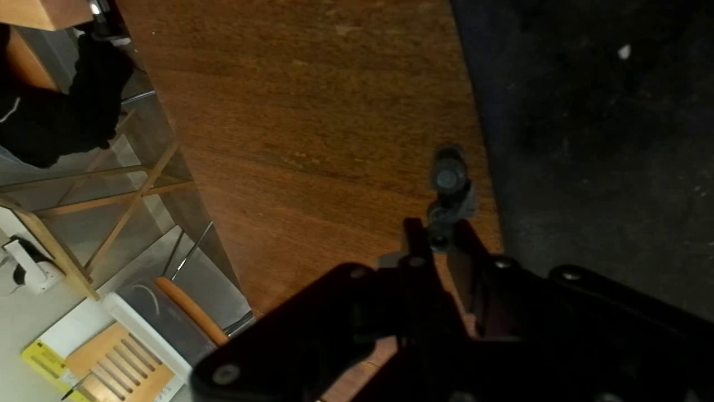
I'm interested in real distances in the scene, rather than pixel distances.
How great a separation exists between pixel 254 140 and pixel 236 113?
2.0 centimetres

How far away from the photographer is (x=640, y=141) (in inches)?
5.61

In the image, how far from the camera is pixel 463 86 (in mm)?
174

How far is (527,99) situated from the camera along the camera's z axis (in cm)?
15.0

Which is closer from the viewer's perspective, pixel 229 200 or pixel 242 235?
pixel 229 200

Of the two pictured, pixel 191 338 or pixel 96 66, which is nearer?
pixel 96 66

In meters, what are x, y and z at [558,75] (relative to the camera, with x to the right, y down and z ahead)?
(0.069, -0.044, 0.142)

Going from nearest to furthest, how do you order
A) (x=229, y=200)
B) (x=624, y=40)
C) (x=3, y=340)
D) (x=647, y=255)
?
(x=624, y=40) < (x=647, y=255) < (x=229, y=200) < (x=3, y=340)

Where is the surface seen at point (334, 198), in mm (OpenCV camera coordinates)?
(-16, -3, 261)

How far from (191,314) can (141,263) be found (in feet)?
1.756

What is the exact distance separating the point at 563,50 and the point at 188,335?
1.999 meters

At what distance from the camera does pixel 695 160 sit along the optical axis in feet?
0.450

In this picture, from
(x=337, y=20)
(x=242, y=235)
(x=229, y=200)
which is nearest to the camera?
(x=337, y=20)

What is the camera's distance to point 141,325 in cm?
177.0

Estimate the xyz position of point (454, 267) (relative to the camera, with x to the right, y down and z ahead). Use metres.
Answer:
(0.036, 0.025, 0.157)

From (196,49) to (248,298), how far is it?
0.265m

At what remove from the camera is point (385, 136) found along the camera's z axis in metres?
0.211

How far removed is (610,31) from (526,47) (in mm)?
24

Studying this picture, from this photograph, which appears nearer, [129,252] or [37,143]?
[37,143]

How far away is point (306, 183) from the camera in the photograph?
266mm

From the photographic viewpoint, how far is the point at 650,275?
16.9 centimetres

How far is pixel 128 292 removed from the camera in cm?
177.6

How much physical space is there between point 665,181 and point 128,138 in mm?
2179
